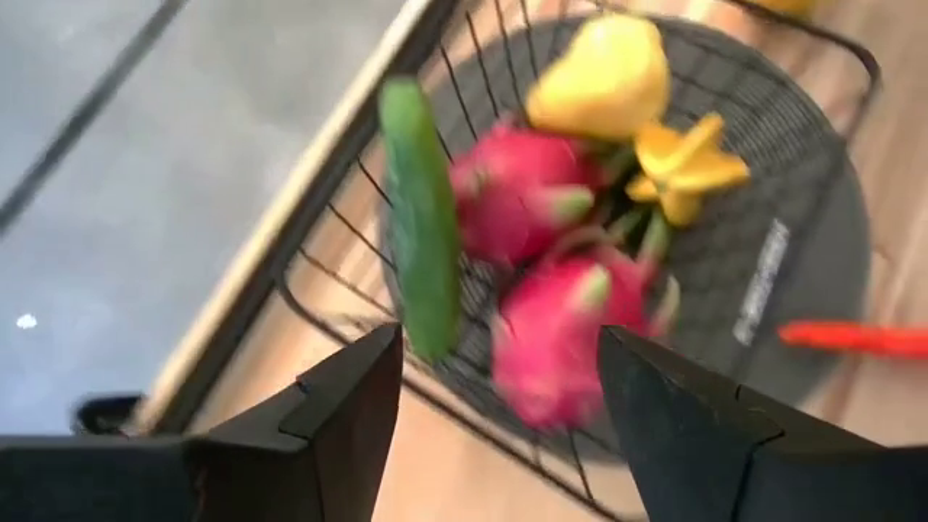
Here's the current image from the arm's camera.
How long do you think the green cucumber is (cm)? Tell me briefly.
It measures roughly 17.4 cm.

Before I do anything, I need to know how wide the green cucumber is. (in cm) Tell me briefly.
Looks like 3.9 cm.

Distance of the green cucumber from the lens (cm)? Tell me briefly.
It's 27.0 cm away.

